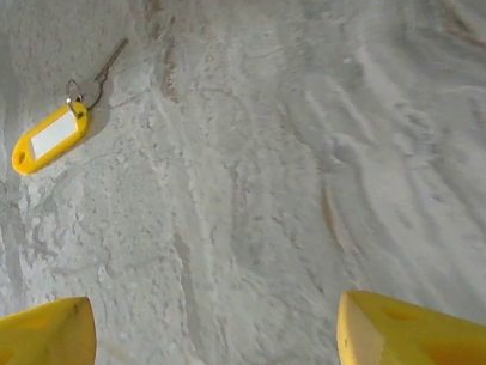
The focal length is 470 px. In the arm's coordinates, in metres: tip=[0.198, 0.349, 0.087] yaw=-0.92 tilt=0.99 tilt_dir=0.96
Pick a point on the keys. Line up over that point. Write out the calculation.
Keys: at (50, 139)
Spot straight below the gripper: (304, 340)
Offset right in the image ≈ -0.113 m
Offset up in the image ≈ 0.095 m
Image right, in the arm's axes = (cos(yaw), sin(yaw)) = (cos(-0.92), sin(-0.92)) = (0.606, -0.796)
Image up, in the arm's axes = (-sin(yaw), cos(yaw)) = (0.796, 0.606)
Move = offset right × image right + offset up × image up = -0.113 × (0.606, -0.796) + 0.095 × (0.796, 0.606) = (0.007, 0.148) m
Goal = tip + move = (0.198, 0.349) + (0.007, 0.148) = (0.205, 0.497) m
Length of the move = √(0.007² + 0.148²) = 0.148 m
Lined up already (within 0.02 m)? 0.148 ≥ 0.02, so no
